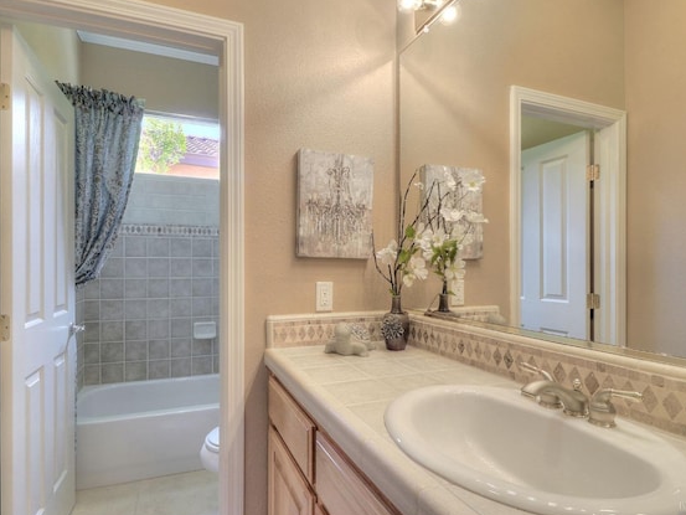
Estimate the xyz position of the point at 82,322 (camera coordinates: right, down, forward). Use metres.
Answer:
(-1.88, 0.46, 2.45)

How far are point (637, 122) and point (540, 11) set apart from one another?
48 centimetres

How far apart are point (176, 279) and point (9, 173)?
174 cm

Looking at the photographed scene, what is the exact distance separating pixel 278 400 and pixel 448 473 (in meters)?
0.78

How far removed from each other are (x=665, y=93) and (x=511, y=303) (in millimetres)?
604

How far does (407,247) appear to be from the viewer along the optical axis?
5.02 feet

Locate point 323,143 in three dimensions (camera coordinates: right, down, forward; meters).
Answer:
(-0.08, -0.46, 1.44)

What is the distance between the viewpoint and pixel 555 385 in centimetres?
73

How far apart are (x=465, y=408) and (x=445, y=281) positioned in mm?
576

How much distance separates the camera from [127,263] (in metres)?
2.68

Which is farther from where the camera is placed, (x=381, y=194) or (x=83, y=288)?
(x=83, y=288)

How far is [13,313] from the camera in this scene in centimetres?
117

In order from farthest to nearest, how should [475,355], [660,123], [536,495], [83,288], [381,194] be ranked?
[83,288], [381,194], [475,355], [660,123], [536,495]

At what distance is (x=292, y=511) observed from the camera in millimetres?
1024

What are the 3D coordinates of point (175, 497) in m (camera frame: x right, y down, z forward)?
(-0.94, 1.33, 1.92)

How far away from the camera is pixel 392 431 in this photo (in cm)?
64

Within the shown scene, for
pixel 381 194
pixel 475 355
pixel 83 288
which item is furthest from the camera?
pixel 83 288

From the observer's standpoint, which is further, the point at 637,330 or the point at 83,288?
the point at 83,288

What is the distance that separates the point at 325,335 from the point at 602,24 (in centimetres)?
122

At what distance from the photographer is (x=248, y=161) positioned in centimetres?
132

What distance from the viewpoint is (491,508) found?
1.46ft

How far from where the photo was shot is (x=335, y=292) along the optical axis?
1.44 meters

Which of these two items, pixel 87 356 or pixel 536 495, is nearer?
pixel 536 495
